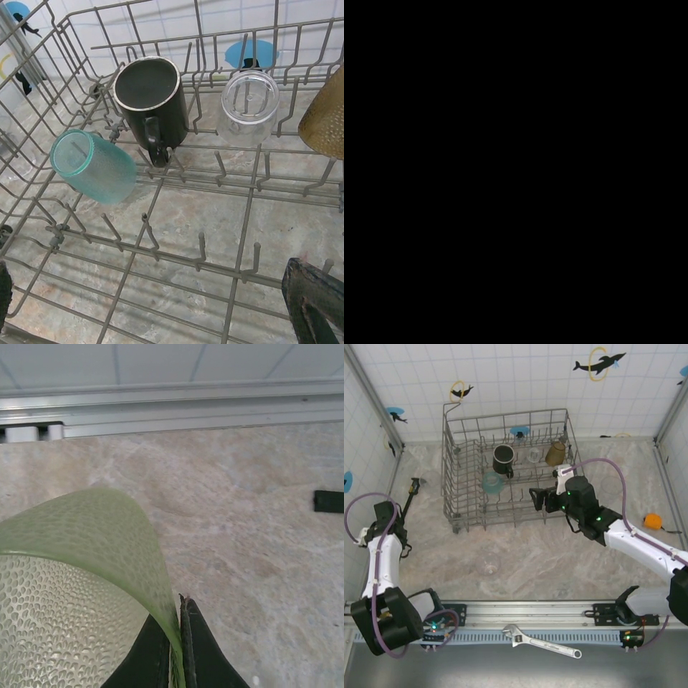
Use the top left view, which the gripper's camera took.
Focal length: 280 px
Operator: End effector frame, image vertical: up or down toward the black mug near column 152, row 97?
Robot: Up
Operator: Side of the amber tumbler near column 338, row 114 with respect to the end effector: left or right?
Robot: Right
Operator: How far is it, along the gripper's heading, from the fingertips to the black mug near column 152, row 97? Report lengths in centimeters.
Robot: 24.7cm
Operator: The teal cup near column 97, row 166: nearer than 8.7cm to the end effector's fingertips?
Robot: Nope
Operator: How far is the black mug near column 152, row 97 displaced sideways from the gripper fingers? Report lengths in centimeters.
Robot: 0.8cm to the right
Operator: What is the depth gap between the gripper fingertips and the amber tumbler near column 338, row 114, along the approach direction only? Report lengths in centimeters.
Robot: 18.3cm
